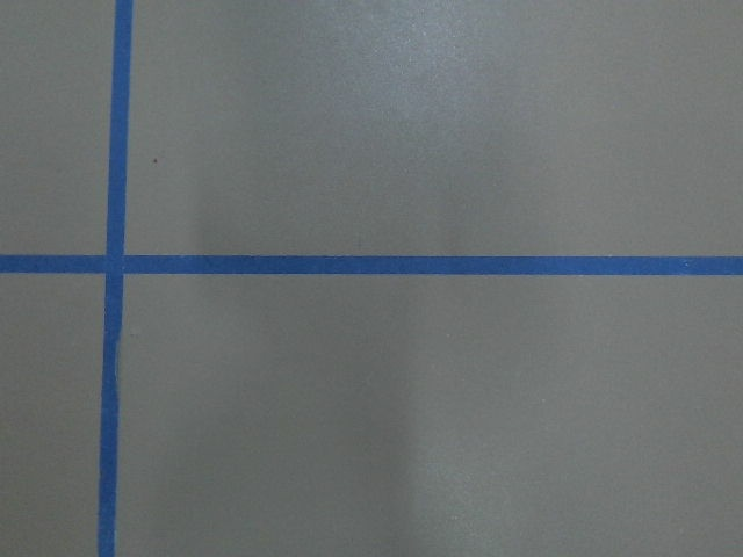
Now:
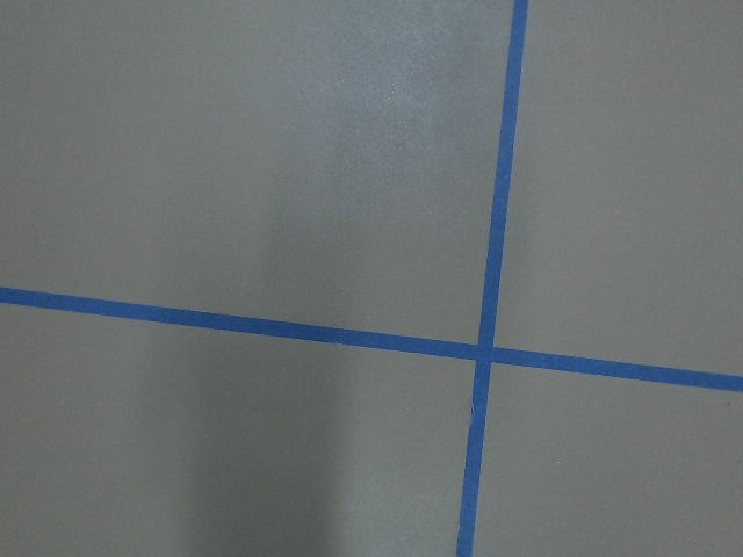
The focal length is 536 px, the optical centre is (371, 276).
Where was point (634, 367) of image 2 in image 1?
out of view
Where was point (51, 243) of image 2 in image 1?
[318, 197]
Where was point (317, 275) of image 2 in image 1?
[641, 196]
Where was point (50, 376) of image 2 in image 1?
[344, 353]
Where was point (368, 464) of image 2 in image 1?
[733, 410]
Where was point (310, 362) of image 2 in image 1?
[648, 300]
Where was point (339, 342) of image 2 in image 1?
[679, 273]
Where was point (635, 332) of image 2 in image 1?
out of view
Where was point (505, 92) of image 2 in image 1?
out of view
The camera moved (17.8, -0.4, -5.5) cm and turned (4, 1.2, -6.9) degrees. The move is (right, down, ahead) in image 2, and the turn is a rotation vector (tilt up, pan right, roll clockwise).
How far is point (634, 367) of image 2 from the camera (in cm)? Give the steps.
In image 1: out of view, so can't triangulate
Estimated depth ≈ 34.5 cm
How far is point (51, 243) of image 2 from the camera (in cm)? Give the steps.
In image 1: (318, 197)
Lens distortion: small
Without the rotation = (318, 197) rotated by (-4, -1.2, 6.9) degrees = (315, 228)
Parallax in x = 315 − 51 = 264 px
Pixels from centre = 315 − 371 = -56 px
Depth = (focal length × move right − pixels from centre × move ahead) / parallax = (536 × 17.8 − (-56) × (-5.5)) / 264 = (9540.8 − 308) / 264 = 9232.8 / 264 = 35.0 cm
